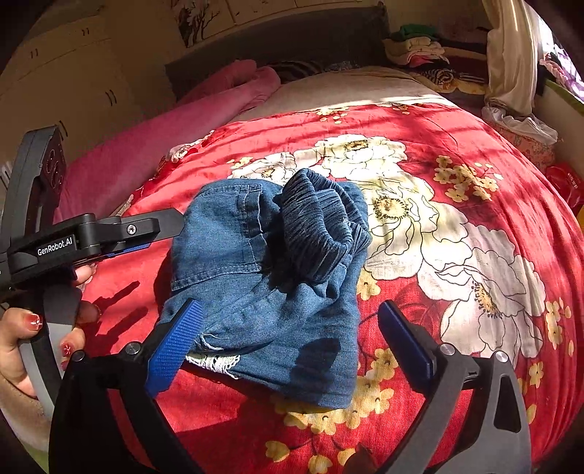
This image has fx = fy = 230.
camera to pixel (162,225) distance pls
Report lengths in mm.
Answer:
About 123 mm.
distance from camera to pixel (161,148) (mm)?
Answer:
About 573 mm.
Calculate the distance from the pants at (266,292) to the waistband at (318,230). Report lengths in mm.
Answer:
About 54 mm.
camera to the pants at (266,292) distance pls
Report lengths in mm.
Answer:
About 146 mm.
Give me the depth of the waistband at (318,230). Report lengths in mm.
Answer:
About 132 mm.
